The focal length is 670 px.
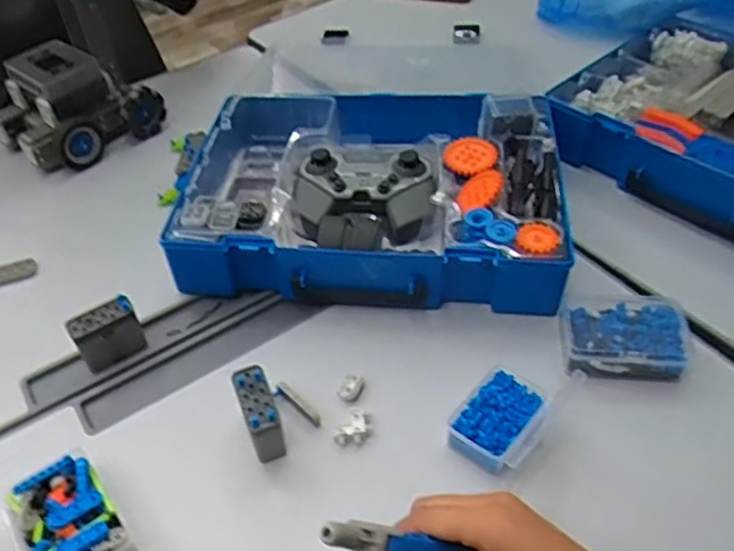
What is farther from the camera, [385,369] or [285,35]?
[285,35]

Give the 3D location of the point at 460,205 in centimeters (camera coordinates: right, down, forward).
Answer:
(8.6, -6.5, 63.0)

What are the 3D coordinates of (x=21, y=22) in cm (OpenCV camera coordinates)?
(-47.3, -34.6, 89.3)

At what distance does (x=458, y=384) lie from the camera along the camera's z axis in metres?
0.555

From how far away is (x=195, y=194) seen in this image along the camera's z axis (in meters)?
0.645

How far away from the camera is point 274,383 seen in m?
0.548

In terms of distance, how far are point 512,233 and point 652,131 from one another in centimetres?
21.1

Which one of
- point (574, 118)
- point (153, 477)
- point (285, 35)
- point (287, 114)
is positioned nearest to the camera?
point (153, 477)

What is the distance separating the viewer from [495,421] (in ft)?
1.658

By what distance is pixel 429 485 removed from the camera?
0.505 meters

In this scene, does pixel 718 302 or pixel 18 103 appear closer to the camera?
pixel 718 302

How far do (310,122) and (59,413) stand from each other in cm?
42.2

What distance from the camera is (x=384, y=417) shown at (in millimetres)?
532

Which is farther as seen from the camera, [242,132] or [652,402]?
[242,132]

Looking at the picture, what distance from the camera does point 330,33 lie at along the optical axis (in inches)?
40.08

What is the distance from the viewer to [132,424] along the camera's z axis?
524 mm

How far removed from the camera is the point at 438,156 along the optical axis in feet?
2.187

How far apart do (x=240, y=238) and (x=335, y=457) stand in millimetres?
207

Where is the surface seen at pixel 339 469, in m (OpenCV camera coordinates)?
(-0.021, 0.147, 0.509)

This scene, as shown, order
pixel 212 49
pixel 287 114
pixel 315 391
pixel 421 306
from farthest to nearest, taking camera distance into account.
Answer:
pixel 212 49 > pixel 287 114 > pixel 421 306 > pixel 315 391

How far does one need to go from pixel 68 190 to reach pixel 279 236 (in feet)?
0.987

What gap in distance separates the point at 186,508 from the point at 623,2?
0.807 m

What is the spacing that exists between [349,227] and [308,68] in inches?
18.51
